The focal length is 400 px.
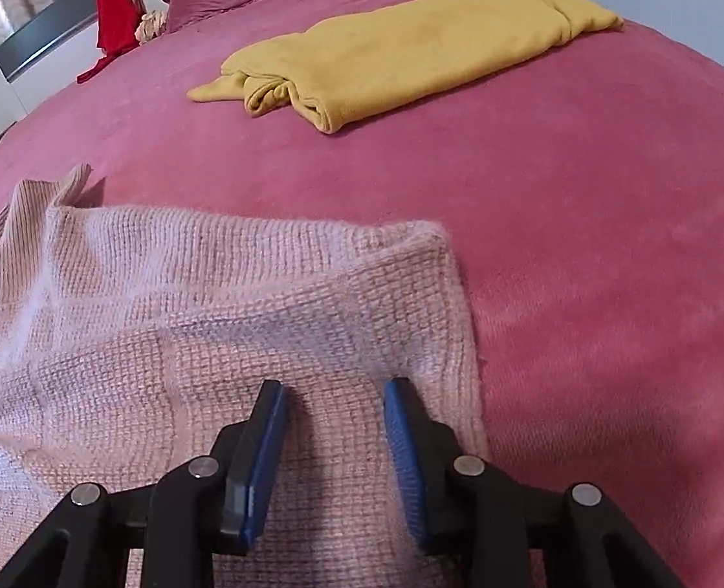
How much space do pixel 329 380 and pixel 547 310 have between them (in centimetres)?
7.1

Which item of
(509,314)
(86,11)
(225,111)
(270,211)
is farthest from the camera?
(86,11)

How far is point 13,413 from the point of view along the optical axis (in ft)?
0.381

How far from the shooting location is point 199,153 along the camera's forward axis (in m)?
0.236

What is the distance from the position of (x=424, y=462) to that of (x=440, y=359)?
0.040m

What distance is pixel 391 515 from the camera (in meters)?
0.091

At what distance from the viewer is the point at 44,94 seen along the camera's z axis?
126.4cm

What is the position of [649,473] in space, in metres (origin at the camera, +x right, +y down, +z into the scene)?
(0.076, 0.048, 0.078)

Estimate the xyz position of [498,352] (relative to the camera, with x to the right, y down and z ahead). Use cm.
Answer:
(4.0, 1.7, 11.1)

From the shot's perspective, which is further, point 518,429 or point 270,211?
point 270,211

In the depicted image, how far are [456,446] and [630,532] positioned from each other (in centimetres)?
4.4

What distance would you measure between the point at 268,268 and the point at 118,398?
7.3 centimetres

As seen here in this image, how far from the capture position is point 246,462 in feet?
0.236

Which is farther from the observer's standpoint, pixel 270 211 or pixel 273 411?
pixel 270 211

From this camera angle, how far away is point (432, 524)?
0.064m

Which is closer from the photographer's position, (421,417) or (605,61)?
(421,417)

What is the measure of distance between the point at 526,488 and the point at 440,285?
68mm

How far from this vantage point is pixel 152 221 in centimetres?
16.6

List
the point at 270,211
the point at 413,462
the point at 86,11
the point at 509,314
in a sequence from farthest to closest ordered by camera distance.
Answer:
the point at 86,11 > the point at 270,211 > the point at 509,314 > the point at 413,462

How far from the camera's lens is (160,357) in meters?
0.124

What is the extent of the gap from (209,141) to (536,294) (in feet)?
0.743

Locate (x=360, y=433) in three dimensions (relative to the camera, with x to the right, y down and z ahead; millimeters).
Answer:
(0, 39, 107)

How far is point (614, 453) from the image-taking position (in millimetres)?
84
